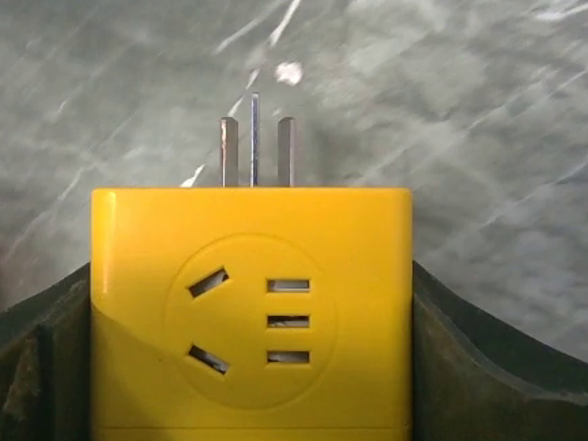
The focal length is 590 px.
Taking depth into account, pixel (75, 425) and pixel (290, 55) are 10.9 centimetres apart.
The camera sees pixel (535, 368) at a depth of 7.6 centimetres.
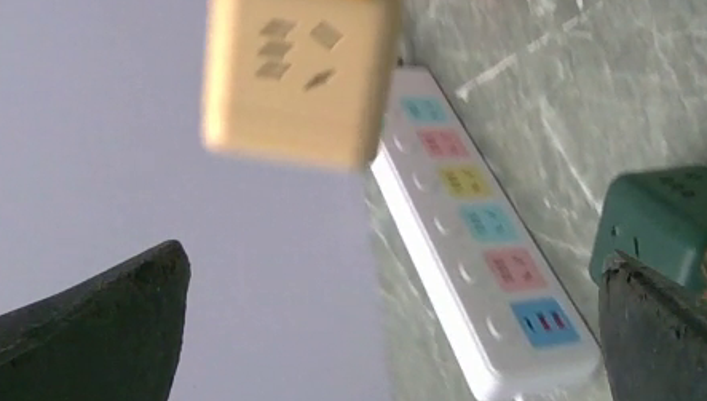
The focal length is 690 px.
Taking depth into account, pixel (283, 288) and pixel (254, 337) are 6.1 centimetres apart.
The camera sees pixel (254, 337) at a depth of 76.1 centimetres.
